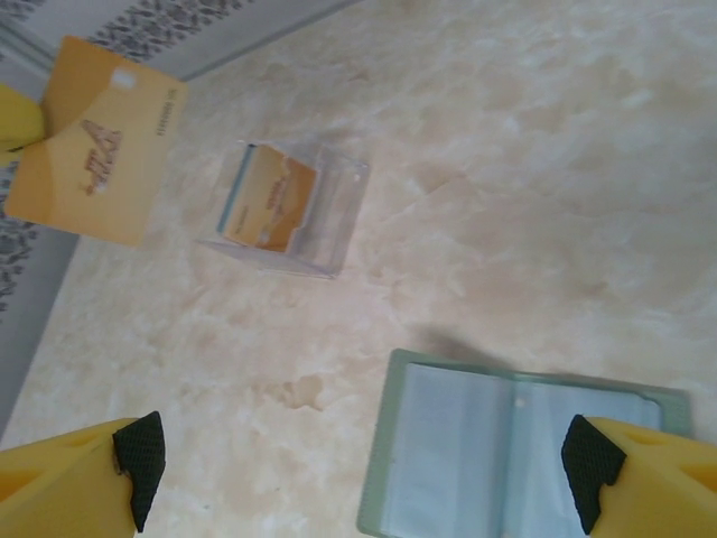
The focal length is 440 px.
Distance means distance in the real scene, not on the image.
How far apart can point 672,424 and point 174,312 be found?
44.5 cm

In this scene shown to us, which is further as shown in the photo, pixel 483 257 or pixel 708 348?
pixel 483 257

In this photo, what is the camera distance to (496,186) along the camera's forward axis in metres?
0.315

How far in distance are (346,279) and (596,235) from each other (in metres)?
0.184

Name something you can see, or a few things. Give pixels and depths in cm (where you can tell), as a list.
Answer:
- clear plastic stand (286,207)
- orange-yellow credit card (95,140): 20.0 cm

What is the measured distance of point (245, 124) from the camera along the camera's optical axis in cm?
53.0

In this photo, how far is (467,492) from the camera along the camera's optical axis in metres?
0.235

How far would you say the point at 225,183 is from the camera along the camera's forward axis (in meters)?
0.415

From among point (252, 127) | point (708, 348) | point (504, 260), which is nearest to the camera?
point (708, 348)

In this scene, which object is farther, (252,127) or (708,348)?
(252,127)

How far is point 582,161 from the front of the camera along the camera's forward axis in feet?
0.942

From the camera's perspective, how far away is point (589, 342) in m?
0.249

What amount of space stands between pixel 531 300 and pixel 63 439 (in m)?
0.254

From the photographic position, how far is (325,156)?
429 millimetres

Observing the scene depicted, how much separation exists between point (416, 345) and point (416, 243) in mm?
79

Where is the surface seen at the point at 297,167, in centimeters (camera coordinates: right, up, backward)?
(-5.3, 9.3, -38.4)

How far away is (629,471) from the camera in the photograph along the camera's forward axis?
0.072m

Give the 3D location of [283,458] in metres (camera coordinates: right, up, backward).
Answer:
(-0.057, -0.141, -0.334)
